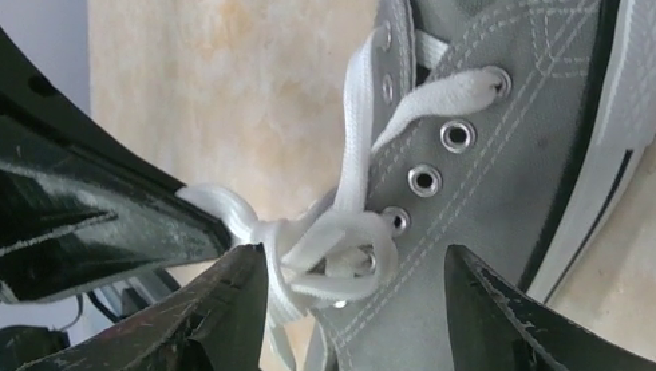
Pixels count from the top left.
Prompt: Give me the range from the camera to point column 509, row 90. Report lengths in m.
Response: Roughly 0.143m.

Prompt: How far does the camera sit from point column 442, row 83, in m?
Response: Roughly 0.143m.

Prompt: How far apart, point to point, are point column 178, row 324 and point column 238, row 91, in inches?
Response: Roughly 11.0in.

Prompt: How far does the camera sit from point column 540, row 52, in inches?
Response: Roughly 5.4in.

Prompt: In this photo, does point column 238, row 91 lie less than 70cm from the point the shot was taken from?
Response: Yep.

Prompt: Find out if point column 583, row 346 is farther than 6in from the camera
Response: Nope.

